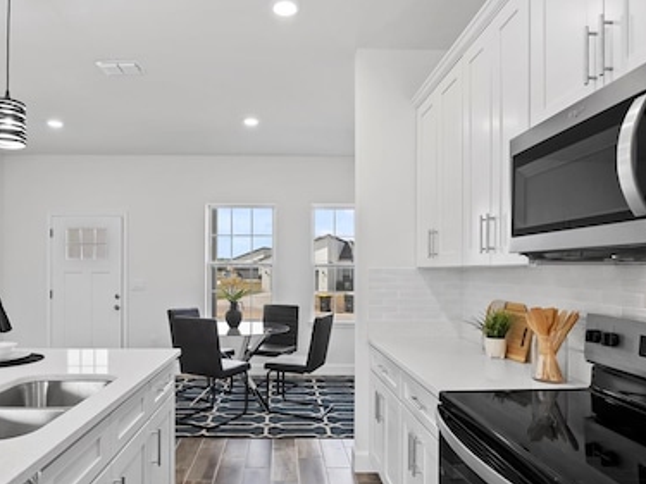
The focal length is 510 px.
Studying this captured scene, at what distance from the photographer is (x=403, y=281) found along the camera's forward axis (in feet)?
10.9

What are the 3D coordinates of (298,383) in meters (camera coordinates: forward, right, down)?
(5.77, -0.29, 1.62)

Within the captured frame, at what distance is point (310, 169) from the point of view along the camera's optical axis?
645cm

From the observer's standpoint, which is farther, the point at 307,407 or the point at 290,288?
the point at 290,288

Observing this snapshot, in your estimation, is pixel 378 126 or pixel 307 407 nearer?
pixel 378 126

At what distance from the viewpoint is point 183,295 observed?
6.25 meters

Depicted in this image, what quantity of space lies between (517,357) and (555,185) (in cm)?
112

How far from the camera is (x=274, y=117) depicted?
489 centimetres

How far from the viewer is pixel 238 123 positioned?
199 inches

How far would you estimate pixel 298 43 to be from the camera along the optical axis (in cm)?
333

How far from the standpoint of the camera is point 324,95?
4.30 m

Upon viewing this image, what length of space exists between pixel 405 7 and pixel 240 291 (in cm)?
334

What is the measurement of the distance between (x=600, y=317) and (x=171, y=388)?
6.23ft

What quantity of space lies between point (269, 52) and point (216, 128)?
1935 mm

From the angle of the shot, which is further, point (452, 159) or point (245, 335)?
point (245, 335)

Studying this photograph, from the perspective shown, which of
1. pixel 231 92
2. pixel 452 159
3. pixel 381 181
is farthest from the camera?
pixel 231 92

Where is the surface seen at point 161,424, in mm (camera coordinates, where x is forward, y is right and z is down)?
(2270, -751, 845)

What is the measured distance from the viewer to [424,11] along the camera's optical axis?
2.99 meters

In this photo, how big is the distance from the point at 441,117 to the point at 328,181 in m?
3.65

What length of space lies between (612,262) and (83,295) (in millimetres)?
5957

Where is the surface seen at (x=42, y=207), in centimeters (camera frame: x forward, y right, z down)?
(625, -356, -43)

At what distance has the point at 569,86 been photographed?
159 centimetres

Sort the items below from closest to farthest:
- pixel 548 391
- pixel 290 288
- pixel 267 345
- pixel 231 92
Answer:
pixel 548 391, pixel 231 92, pixel 267 345, pixel 290 288
